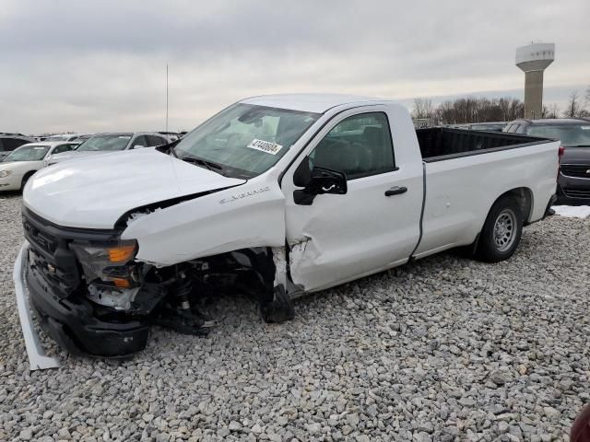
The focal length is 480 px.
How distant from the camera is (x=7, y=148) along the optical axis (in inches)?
726

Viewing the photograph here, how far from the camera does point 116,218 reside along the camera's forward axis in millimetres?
2982

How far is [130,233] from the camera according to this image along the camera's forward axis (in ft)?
9.78

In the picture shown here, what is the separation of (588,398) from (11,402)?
367cm

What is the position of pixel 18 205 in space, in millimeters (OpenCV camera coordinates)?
(-6619, -365, 11453)

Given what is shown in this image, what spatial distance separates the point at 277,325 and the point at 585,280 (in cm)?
348

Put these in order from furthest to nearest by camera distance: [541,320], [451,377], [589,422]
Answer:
[541,320], [451,377], [589,422]

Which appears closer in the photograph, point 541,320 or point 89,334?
point 89,334

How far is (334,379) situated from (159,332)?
4.77 ft

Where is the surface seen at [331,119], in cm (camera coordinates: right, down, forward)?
(30, -85, 397)

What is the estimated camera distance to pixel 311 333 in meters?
3.86

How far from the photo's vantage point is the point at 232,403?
9.91ft

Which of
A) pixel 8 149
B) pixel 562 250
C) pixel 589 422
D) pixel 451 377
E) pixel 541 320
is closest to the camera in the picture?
pixel 589 422

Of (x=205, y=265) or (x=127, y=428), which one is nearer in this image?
(x=127, y=428)

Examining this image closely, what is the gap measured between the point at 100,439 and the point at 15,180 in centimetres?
1277

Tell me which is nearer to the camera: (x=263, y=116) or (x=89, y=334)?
(x=89, y=334)

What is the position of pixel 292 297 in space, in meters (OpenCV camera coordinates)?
(-0.02, 0.63, 3.89)

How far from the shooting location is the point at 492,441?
2736 mm

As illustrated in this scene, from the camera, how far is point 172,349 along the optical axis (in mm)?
3580

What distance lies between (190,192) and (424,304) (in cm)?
246

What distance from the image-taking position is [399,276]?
5.08 metres

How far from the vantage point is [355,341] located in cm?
377

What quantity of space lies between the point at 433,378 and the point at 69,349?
98.1 inches
